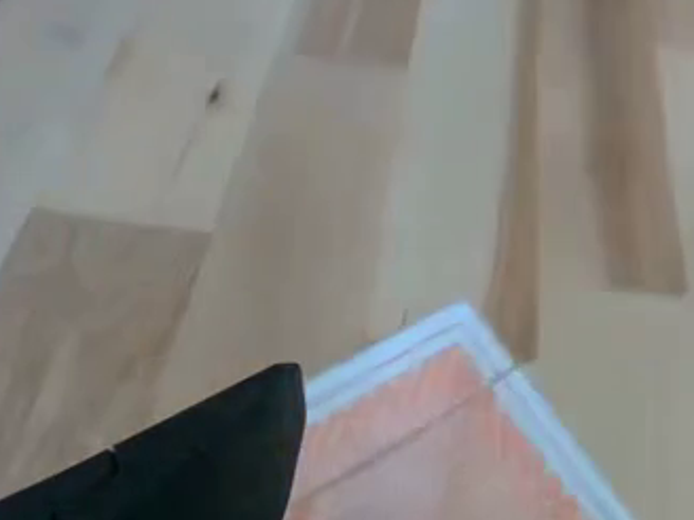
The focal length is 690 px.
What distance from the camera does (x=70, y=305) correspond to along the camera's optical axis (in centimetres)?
18.0

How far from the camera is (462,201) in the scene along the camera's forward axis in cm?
19.8

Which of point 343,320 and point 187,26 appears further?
point 187,26

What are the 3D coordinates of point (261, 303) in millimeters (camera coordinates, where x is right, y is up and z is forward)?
(-21, -11, 180)

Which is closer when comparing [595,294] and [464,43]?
[595,294]

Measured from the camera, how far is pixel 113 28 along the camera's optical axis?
236 millimetres

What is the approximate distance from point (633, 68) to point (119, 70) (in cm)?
17.0

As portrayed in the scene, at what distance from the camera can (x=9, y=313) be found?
17.9cm

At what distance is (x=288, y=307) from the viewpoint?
0.179 metres

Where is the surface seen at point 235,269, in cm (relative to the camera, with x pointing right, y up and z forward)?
(-2.8, -0.3, 18.6)

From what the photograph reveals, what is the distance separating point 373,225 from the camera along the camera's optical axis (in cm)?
19.4

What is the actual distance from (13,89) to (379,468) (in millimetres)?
154

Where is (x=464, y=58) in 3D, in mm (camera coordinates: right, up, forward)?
(40, 69, 233)

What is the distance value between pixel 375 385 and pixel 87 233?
8.5cm

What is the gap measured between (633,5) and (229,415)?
0.240m

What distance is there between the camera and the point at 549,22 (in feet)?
0.804

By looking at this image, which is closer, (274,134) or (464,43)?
(274,134)

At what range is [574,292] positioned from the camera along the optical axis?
18.1 cm

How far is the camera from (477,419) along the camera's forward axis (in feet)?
0.530

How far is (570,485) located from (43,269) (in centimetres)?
13.9

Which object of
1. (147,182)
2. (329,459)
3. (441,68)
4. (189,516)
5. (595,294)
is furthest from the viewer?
(441,68)

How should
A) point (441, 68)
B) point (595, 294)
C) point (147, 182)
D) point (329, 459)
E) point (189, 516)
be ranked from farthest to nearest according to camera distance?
1. point (441, 68)
2. point (147, 182)
3. point (595, 294)
4. point (329, 459)
5. point (189, 516)

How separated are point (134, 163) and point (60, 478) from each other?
5.67 inches
